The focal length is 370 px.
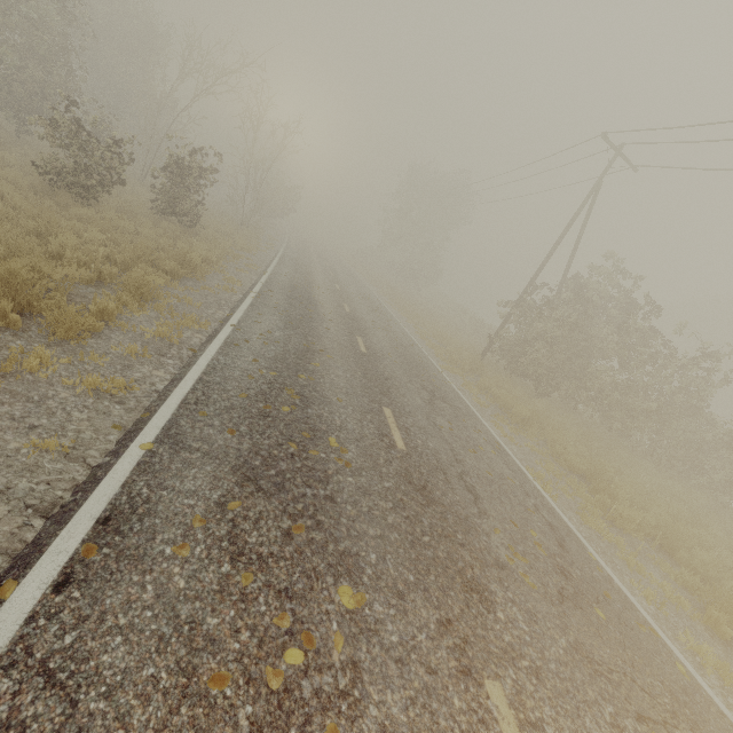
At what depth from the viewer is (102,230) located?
10336 mm

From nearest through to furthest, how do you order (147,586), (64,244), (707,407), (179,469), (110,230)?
1. (147,586)
2. (179,469)
3. (64,244)
4. (110,230)
5. (707,407)

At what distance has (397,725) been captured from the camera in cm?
259

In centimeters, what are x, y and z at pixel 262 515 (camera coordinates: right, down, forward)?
(-107, 154, 378)

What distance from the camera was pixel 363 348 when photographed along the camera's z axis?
11.2m

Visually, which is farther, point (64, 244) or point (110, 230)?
point (110, 230)

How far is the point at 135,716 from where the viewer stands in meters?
2.10

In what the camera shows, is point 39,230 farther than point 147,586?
Yes

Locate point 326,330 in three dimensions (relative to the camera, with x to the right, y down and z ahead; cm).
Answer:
(-122, -112, 1133)

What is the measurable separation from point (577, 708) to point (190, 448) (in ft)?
15.2

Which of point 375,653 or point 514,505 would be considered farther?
point 514,505

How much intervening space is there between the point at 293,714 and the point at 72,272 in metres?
7.07

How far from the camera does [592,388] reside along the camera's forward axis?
15.9 meters

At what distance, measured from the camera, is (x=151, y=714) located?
7.01ft

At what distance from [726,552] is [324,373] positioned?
1134 centimetres

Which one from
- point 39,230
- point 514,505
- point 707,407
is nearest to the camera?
point 514,505

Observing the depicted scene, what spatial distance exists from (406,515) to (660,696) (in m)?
3.25

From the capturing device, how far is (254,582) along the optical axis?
122 inches

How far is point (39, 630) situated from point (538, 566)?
5394 mm

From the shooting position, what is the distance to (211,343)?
718cm

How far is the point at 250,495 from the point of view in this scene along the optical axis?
13.0 feet

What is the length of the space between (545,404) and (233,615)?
16.1 metres

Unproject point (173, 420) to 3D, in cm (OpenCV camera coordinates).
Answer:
(-242, 68, 460)
